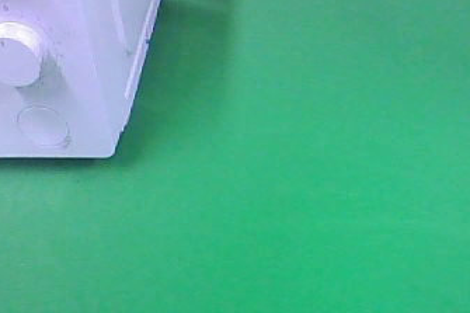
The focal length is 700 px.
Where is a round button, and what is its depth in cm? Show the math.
Pixel: (13, 49)
Opposite edges: (14, 23), (14, 86)
Size in the image = 86 − 23 = 63 px
Physical size ≈ 3.8 cm
Depth = focal length × physical size / size in the image = 700 × 3.8 / 63 = 42.2 cm
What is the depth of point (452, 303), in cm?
42.5
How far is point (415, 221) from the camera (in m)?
0.474
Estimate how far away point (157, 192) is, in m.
0.501
